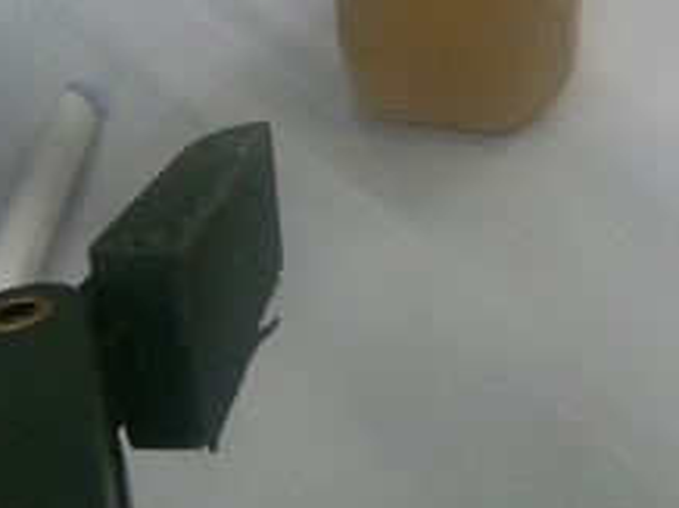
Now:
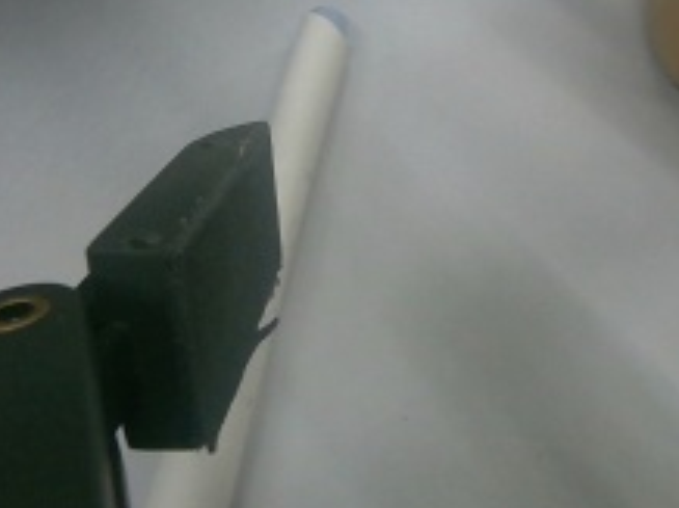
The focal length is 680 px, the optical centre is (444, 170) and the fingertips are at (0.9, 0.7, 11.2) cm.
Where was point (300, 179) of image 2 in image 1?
[45, 223]
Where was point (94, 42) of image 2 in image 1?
out of view
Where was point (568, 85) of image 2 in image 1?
[287, 127]
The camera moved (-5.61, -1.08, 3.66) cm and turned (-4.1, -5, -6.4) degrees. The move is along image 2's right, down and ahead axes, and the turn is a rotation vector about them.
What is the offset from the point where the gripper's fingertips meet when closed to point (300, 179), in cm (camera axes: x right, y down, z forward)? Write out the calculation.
Match in image 1: (45, 223)
Lens distortion: small
Without the rotation = (45, 223) rotated by (4.1, 5, 6.4) degrees = (121, 134)
Parallax in x = 121 - 300 = -179 px
Pixels from centre = 121 - 444 = -323 px
Depth = (focal length * move right - pixels from centre * move ahead) / parallax = (680 * (-5.61) - (-323) * 3.66) / (-179) = (-3814.8 - (-1182.18)) / (-179) = -2632.62 / (-179) = 14.7 cm
Right of the camera = (x - centre x) * depth / focal length = (300 - 444) * 14.7 / 680 = -3.1 cm
Down from the camera = (y - centre y) * depth / focal length = (179 - 170) * 14.7 / 680 = 0.2 cm
From the fingertips = (right, down, depth) - fingertips = (-3.1, 0.2, 14.7) - (0.9, 0.7, 11.2) = (-4.0, -0.5, 3.5) cm
Would closing now pinch that exact spot? no
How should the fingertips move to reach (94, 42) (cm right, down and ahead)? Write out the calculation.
Match in image 1: out of view, so can't triangulate
Estimated depth ~ 17.4 cm
Right of the camera = (x - centre x) * depth / focal length = (94 - 444) * 17.4 / 680 = -9.0 cm
Down from the camera = (y - centre y) * depth / focal length = (42 - 170) * 17.4 / 680 = -3.3 cm
From the fingertips = (right, down, depth) - fingertips = (-9.0, -3.3, 17.4) - (0.9, 0.7, 11.2) = (-9.9, -4.0, 6.2) cm
Would closing now pinch that exact spot? no
